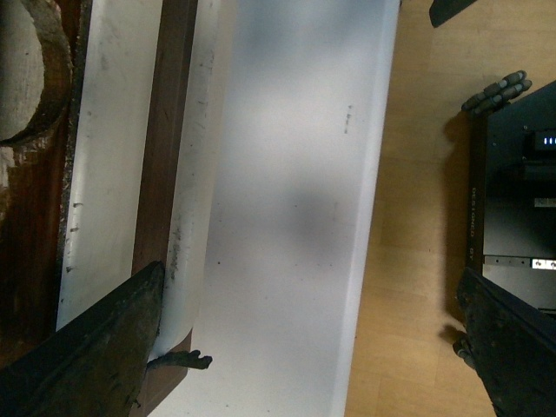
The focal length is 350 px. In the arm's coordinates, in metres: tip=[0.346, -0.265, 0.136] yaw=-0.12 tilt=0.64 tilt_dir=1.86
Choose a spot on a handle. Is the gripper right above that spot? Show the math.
Handle: pixel (109, 173)
Where the gripper would land: (349, 251)
Offset right in the picture ≈ -0.058 m
Offset up in the picture ≈ 0.028 m
Picture right, in the arm's axes = (cos(yaw), sin(yaw)) = (cos(-0.12), sin(-0.12)) = (0.993, -0.120)
Picture up, in the arm's axes = (-sin(yaw), cos(yaw)) = (0.120, 0.993)
Move = offset right × picture right + offset up × picture up = -0.058 × (0.993, -0.120) + 0.028 × (0.120, 0.993) = (-0.054, 0.035) m
New position = tip + move = (0.346, -0.265) + (-0.054, 0.035) = (0.292, -0.230) m
Length of the move = √((-0.054)² + 0.035²) = 0.064 m
Lined up (within 0.02 m)? 0.064 ≥ 0.02, so no
